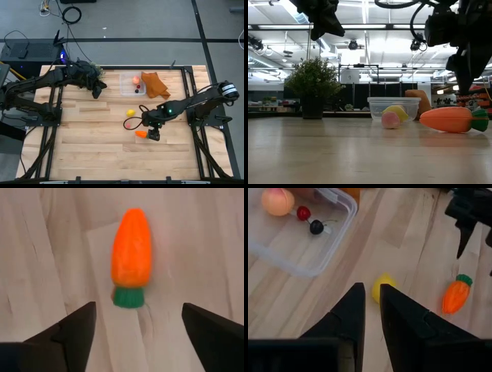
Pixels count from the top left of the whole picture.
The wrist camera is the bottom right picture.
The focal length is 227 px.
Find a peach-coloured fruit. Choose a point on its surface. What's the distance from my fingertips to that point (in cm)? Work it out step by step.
Where the fingertips would meet: at (373, 297), depth ≈ 11.0 cm
Peach-coloured fruit: at (279, 201), depth ≈ 36.6 cm
Ahead = object depth − fingertip depth = 36.6 − 11.0 = 25.6 cm
Right of the fingertips ≈ -13.0 cm
Down from the fingertips ≈ -11.1 cm
Distance = √(ahead² + right² + down²) = √(25.6² + (-13.0)² + (-11.1)²) = 30.8 cm
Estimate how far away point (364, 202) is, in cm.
48.6
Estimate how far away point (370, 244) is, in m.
0.440
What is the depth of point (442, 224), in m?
0.531
